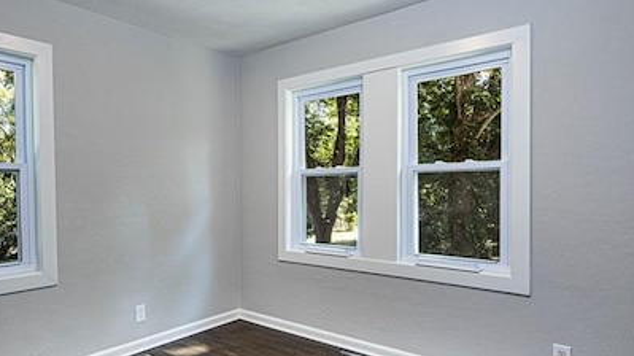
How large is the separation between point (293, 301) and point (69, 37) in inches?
103

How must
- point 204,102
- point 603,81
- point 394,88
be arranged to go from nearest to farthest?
1. point 603,81
2. point 394,88
3. point 204,102

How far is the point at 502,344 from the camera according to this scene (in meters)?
2.75

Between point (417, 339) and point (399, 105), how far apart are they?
5.34 feet

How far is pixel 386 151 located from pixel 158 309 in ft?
7.03

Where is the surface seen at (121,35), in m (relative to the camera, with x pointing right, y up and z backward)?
(-1.45, 1.04, -3.12)

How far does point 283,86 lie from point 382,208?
1369mm

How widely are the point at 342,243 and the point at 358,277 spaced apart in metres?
0.34

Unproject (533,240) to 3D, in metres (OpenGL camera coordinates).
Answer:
(1.23, -0.37, -2.68)

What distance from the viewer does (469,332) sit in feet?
9.38

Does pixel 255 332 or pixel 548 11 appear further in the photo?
pixel 255 332

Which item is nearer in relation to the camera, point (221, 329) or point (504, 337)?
point (504, 337)

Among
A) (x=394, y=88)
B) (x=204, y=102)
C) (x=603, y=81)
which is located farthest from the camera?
(x=204, y=102)

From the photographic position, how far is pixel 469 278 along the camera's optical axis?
286cm

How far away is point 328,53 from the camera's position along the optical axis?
3.54 meters

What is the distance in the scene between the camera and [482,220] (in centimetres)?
296

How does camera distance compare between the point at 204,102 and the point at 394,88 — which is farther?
the point at 204,102

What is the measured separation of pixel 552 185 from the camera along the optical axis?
8.68ft

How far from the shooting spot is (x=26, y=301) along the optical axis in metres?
2.52

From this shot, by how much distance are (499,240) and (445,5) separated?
1.55m

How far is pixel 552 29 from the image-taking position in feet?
8.73

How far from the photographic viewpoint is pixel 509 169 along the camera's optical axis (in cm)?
283

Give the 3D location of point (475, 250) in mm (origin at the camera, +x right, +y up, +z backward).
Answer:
(1022, -480, -2984)
